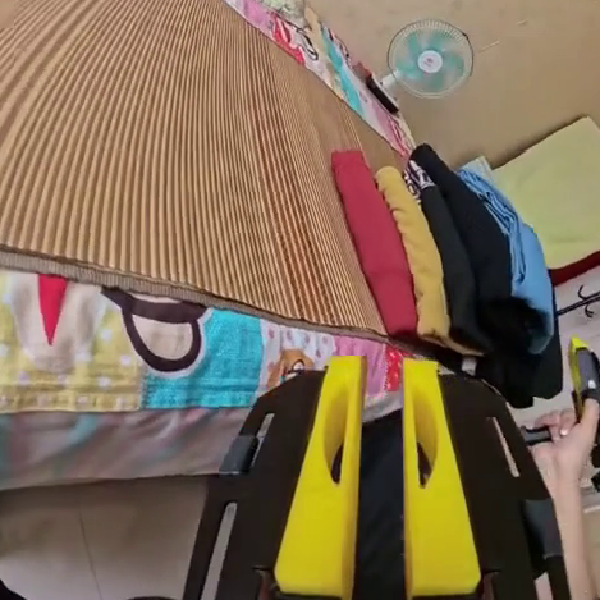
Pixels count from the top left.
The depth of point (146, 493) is 34.8 in.
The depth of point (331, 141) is 33.9 in.
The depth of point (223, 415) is 14.3 in.
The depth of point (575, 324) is 89.2 in.
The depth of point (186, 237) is 14.9 in.
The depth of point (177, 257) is 14.0 in.
